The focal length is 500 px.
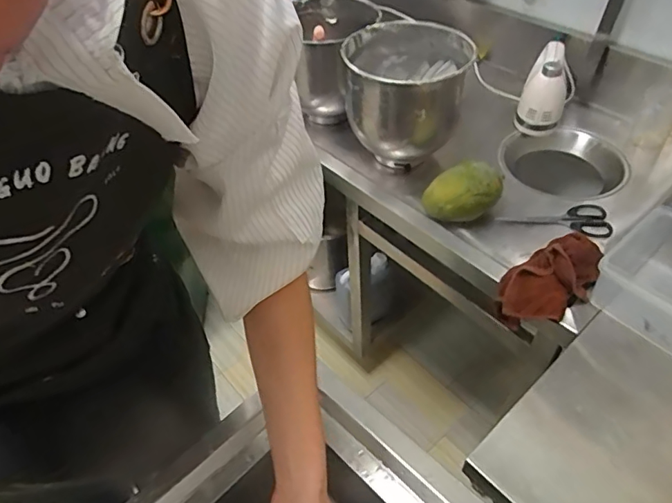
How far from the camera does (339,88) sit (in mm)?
999

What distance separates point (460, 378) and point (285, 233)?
3.914ft

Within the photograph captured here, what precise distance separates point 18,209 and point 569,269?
2.299 feet

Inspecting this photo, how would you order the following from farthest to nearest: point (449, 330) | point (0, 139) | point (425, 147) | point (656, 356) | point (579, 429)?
point (449, 330)
point (425, 147)
point (656, 356)
point (579, 429)
point (0, 139)

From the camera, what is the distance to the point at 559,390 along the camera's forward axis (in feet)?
2.12

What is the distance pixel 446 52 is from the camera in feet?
3.01

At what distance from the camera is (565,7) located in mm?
1017

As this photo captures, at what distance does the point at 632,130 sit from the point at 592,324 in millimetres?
510

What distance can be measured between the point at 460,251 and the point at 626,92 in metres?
0.53

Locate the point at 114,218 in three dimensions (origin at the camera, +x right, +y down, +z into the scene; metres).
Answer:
(-0.151, -0.022, 0.340)

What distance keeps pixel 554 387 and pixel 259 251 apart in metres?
0.44

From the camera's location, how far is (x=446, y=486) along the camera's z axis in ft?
1.90

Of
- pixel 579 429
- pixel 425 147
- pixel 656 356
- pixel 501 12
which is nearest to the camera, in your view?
pixel 579 429

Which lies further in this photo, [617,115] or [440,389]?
[440,389]

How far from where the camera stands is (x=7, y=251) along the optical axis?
0.27m

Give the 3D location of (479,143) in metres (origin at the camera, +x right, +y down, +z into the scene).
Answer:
(0.344, -0.259, 1.195)

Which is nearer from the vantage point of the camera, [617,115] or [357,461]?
[357,461]

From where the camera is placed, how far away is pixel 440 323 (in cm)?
160.0

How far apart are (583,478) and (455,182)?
465mm

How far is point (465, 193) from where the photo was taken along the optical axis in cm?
80.8

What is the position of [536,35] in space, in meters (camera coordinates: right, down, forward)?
(0.437, -0.472, 1.089)

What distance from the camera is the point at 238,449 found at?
61.8 cm

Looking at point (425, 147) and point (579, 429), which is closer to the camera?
point (579, 429)
